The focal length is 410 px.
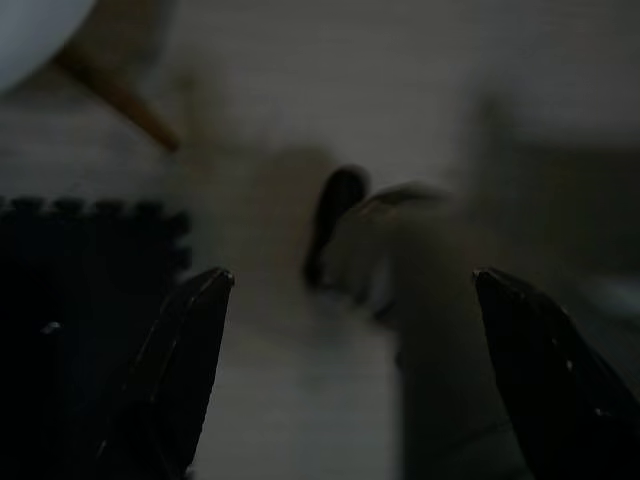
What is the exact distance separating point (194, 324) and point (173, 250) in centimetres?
52.9

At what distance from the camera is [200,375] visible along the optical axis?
84 mm

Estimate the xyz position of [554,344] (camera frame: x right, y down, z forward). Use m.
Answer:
(0.043, 0.020, 0.076)

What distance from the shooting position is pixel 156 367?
0.230 ft

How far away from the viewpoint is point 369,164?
0.587m

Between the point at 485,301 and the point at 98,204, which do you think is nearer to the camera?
the point at 485,301

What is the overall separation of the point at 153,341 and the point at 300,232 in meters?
0.526

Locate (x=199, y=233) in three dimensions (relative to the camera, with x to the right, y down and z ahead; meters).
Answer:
(-0.182, -0.007, 0.593)

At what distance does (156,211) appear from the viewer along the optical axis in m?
0.573

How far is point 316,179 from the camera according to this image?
1.950ft

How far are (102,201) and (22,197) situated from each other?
10.7cm

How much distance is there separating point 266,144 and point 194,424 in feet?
1.760

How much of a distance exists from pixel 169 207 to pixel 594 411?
59.0 cm

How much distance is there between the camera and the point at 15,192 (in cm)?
56.6

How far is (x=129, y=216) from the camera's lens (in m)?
0.569

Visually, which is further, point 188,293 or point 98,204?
point 98,204

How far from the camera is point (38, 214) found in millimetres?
558

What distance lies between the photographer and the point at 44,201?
0.569 metres

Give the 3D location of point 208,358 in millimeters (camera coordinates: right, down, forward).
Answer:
(-26, 26, 89)

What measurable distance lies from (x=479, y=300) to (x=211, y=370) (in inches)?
2.79
